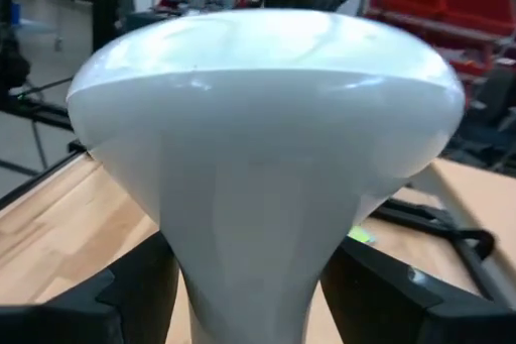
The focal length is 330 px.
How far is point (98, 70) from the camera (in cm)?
6.9
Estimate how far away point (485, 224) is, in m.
0.668
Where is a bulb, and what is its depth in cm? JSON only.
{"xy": [261, 120], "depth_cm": 5.9}
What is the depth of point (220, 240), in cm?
7.3
